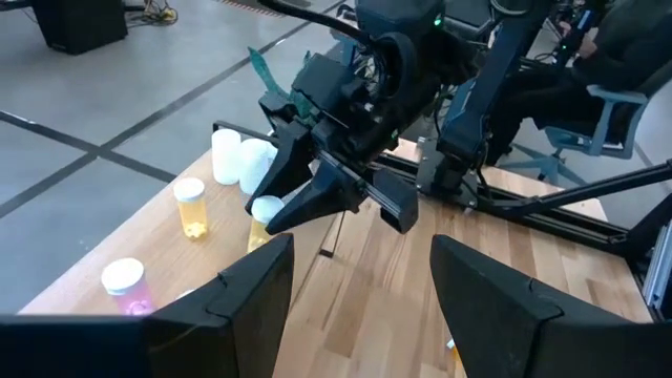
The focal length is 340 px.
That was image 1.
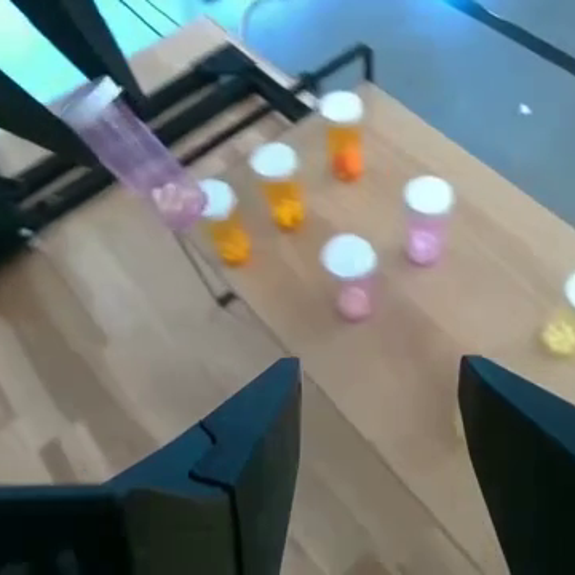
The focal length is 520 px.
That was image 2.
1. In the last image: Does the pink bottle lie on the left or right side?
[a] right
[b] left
a
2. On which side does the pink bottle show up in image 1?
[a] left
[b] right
a
